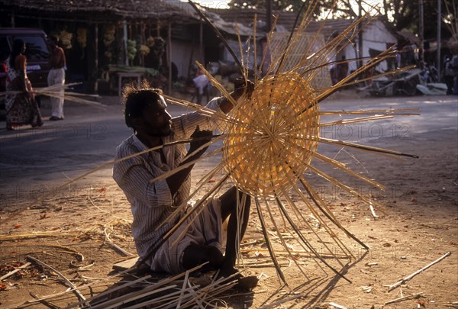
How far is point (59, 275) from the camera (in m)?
3.289
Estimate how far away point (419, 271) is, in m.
3.336
